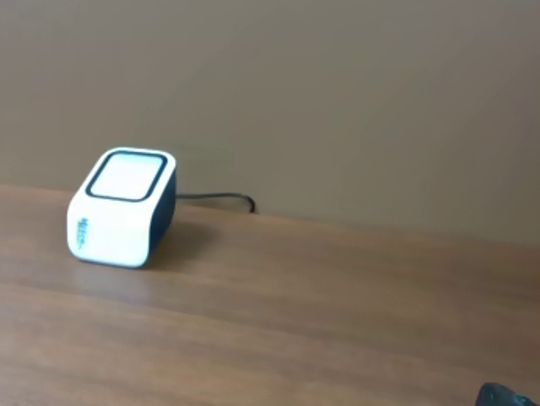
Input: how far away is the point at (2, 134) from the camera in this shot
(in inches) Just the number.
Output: 26.0
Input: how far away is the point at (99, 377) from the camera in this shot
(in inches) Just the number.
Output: 14.0
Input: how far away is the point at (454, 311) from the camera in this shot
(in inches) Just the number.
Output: 18.5
